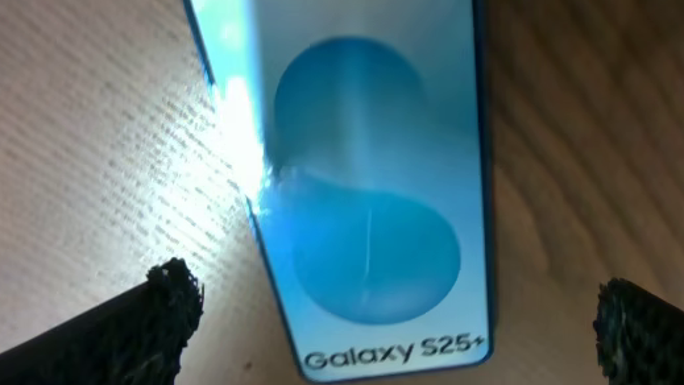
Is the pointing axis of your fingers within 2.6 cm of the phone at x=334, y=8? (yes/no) no
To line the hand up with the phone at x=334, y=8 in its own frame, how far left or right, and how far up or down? 1.6 cm to the left, then 5.6 cm up
